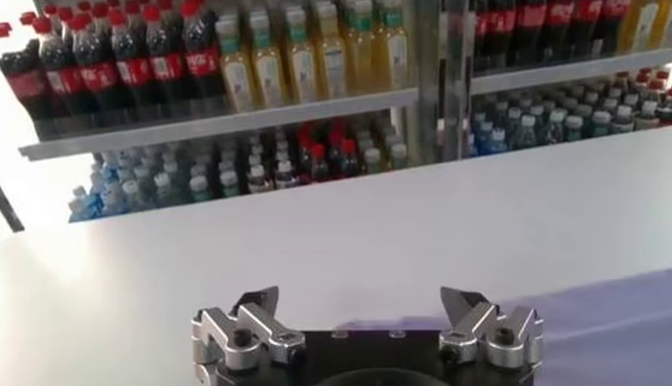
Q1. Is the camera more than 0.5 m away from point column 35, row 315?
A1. no

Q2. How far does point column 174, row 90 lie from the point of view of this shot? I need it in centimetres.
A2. The camera is 86.3 cm from point column 174, row 90.

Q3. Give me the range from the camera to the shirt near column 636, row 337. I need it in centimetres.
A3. I'd estimate 23.1 cm.

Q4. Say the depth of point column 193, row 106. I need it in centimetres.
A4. It's roughly 88.6 cm from the lens.

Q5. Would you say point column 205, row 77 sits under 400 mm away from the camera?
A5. no

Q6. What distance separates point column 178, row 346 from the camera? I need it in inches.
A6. About 10.1 in from the camera.

